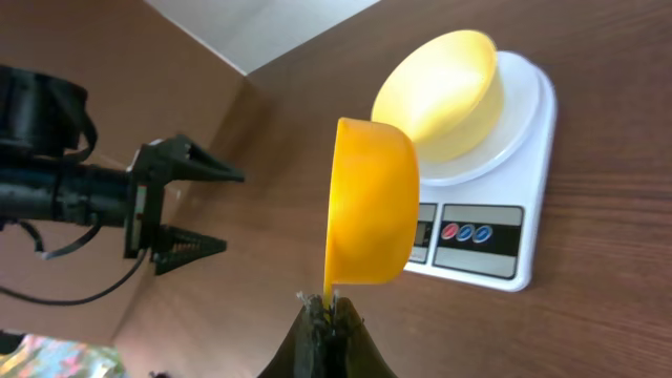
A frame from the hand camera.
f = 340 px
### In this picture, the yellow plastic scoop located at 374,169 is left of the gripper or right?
Going by the photo, right.

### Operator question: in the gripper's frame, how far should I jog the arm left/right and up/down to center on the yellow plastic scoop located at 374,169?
Move 0.013 meters to the right and 0.032 meters up.

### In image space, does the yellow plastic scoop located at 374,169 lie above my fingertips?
Yes.

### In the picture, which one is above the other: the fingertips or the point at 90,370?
The fingertips appear above the point at 90,370 in the picture.

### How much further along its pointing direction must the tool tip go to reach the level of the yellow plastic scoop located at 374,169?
About 0.029 meters.

